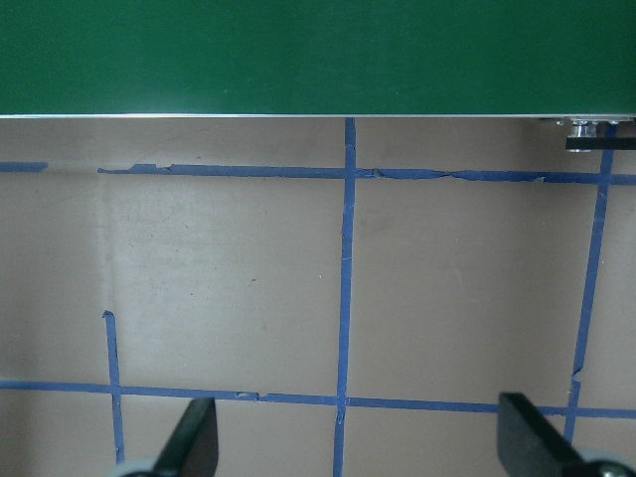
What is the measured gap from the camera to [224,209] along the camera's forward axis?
458 millimetres

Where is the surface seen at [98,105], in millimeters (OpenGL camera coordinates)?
(-178, 107, -372)

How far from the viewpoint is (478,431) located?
48.5cm

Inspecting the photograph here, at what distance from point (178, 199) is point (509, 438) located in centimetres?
39.0

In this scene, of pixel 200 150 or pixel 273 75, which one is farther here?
pixel 200 150

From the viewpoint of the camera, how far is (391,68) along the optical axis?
353 mm

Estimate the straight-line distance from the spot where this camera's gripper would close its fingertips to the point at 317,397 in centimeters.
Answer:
34.8

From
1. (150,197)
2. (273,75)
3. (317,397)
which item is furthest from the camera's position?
(317,397)

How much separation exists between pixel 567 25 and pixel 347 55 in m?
0.16

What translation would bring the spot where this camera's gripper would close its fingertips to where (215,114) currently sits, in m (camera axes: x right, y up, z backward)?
(-0.095, 0.156, -0.207)

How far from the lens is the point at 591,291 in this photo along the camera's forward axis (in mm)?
451

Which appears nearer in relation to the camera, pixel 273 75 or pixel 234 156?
pixel 273 75

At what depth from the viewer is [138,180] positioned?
1.501ft

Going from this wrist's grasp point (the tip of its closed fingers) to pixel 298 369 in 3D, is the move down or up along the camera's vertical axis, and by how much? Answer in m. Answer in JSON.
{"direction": "down", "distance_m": 0.079}

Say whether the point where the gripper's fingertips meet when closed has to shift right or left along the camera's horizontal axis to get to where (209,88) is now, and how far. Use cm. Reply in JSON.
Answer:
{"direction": "left", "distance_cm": 9.9}

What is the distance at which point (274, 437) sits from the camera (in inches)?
19.75

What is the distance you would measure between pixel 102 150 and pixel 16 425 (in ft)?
1.09

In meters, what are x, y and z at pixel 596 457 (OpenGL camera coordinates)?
(0.290, -0.230, -0.481)

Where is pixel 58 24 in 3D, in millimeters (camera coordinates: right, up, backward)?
(-208, 170, -365)

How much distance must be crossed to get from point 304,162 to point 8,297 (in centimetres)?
34.8

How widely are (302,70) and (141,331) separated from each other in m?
0.32

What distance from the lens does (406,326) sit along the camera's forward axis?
46.9 cm

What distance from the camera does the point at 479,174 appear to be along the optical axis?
43.6 centimetres

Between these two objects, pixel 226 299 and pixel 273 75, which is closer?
pixel 273 75

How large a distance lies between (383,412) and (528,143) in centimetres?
30.6

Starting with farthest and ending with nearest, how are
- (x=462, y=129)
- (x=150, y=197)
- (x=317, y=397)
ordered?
(x=317, y=397) > (x=150, y=197) > (x=462, y=129)

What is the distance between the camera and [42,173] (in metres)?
0.46
